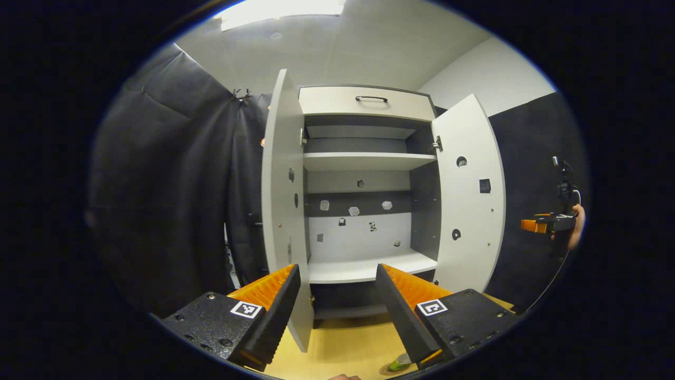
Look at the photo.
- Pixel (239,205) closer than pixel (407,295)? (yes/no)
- No
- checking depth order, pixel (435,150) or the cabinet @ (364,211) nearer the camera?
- Pixel (435,150)
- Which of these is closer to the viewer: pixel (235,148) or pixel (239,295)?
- Pixel (239,295)
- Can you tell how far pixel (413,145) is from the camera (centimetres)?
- 69.0 cm
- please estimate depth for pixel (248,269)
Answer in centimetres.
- 71.8 cm
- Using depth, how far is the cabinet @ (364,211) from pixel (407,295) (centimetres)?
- 67.6 cm
